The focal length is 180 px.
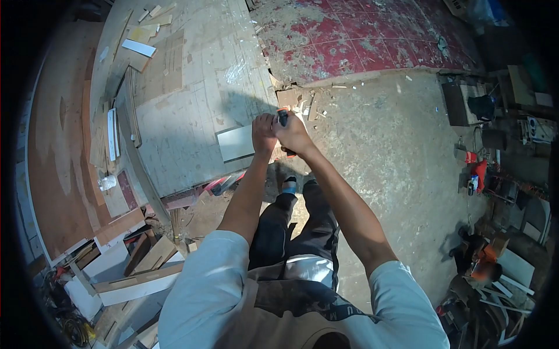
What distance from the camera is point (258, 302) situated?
0.22 metres

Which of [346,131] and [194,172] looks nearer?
[194,172]

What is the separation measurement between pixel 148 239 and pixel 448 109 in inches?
134.07

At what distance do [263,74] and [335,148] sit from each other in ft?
2.95

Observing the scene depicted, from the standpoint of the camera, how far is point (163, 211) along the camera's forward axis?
63.0 cm

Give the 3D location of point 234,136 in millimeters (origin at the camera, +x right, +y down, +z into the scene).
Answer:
(-185, -149, 573)

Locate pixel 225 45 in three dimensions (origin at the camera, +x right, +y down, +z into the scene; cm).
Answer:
(-24.7, -52.4, 51.4)

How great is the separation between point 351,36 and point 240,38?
0.98 meters

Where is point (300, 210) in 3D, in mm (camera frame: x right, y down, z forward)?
(88, 240, 1409)

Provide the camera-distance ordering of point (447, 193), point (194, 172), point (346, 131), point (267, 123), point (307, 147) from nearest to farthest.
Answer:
point (307, 147) → point (267, 123) → point (194, 172) → point (346, 131) → point (447, 193)

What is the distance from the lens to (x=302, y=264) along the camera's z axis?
47.4cm

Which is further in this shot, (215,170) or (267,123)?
(215,170)

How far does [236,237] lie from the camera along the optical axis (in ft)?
0.89

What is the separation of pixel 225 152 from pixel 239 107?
6.57 inches

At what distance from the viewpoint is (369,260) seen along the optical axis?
0.30m

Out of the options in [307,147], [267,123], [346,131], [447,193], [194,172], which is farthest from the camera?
[447,193]

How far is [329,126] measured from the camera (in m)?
1.27

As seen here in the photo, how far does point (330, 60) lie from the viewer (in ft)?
3.44

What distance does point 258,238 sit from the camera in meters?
0.53

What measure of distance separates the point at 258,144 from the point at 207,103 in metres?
0.27

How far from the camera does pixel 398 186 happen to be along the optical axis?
1387 mm

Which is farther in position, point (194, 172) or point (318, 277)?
point (194, 172)

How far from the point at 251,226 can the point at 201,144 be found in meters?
0.43
